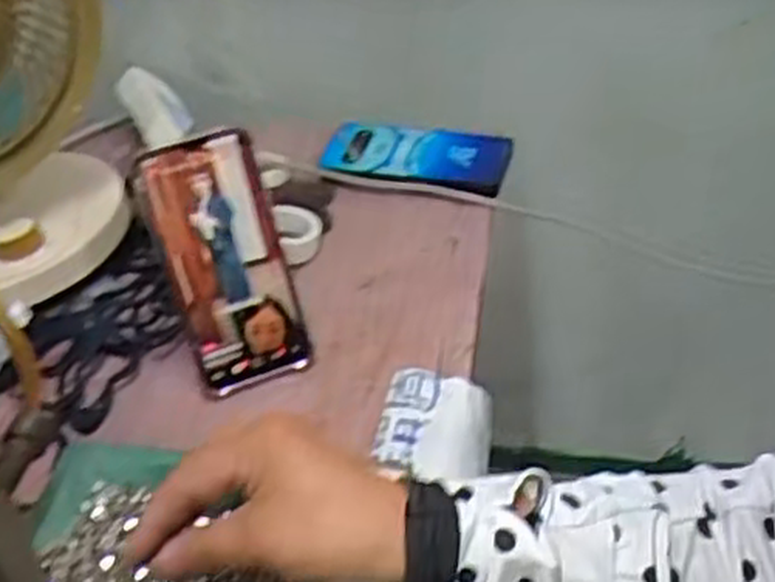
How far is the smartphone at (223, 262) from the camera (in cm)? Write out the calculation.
Edge pixels: (186, 139), (261, 382)
Physical span across the line of sight ≈ 16.5 cm
Apparent span = √((261 - 186)² + (382 - 139)²) = 254 px
Focal length ≈ 940 px
Depth = focal length × physical span / apparent span = 940 × 16.5 / 254 = 61.1 cm
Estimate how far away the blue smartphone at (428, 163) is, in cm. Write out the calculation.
Edge pixels: (329, 140), (508, 168)
Physical span across the line of sight ≈ 15.6 cm
Apparent span = √((508 - 329)² + (168 - 140)²) = 181 px
Depth = focal length × physical span / apparent span = 940 × 15.6 / 181 = 81.0 cm
